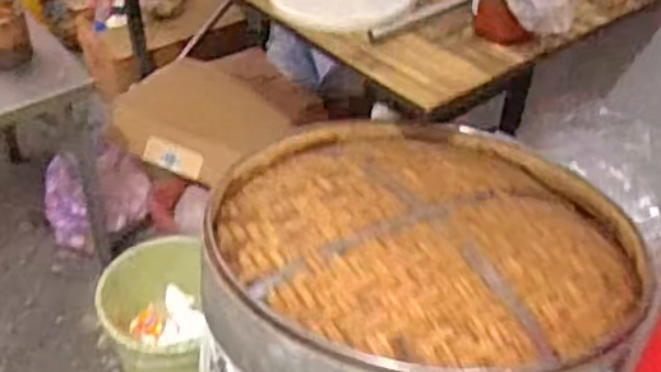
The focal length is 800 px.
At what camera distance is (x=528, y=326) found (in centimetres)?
78.3

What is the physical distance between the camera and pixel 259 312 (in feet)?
2.546

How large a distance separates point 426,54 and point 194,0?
3.541 feet

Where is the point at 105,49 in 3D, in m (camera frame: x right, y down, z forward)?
(-0.564, -0.342, 1.967)

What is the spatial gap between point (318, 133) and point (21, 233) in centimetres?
94.1

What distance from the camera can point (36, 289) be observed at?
1.640 metres

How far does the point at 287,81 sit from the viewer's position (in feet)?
6.146

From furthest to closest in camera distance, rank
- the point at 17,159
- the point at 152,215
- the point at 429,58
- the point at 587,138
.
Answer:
the point at 17,159, the point at 152,215, the point at 587,138, the point at 429,58

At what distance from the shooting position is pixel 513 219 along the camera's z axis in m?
0.886

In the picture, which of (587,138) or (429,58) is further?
(587,138)

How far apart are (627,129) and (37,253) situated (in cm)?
120.2

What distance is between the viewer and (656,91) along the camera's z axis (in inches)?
53.43

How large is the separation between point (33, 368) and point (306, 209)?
33.50 inches

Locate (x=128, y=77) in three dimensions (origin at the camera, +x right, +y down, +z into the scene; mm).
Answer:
(-500, -268, 1944)

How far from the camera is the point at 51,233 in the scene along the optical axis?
5.621ft

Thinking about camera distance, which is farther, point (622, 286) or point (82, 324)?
point (82, 324)

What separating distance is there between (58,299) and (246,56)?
2.384 ft

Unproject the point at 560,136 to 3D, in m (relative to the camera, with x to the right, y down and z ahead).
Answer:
(0.394, -0.085, 1.402)

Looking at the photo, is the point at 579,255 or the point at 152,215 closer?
the point at 579,255

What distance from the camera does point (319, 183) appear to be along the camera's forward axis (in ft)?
3.090

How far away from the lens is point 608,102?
1439 mm

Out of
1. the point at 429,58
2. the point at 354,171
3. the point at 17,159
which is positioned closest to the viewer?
the point at 354,171

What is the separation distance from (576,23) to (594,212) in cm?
30.6
